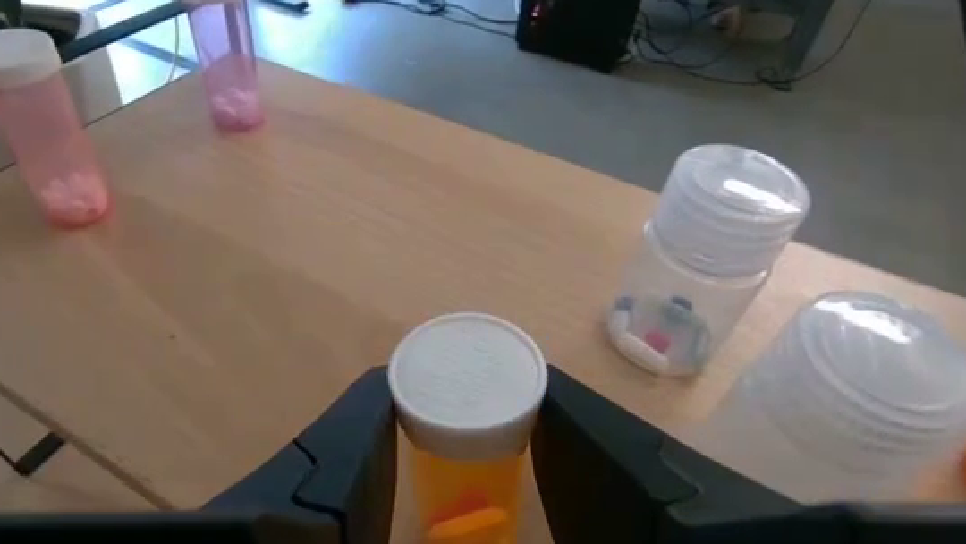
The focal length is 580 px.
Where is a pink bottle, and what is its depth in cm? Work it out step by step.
Pixel: (6, 59)
Opposite edges: (8, 144), (73, 105)
Size in pixels = sqrt((73 - 8)**2 + (144 - 105)**2) = 76 px
Physical size ~ 2.3 cm
Depth = focal length * physical size / size in pixels = 580 * 2.3 / 76 = 17.6 cm
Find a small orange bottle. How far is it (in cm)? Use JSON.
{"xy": [467, 362], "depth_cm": 9.6}
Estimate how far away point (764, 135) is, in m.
2.269
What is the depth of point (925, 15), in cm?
322.0
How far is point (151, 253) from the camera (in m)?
0.198
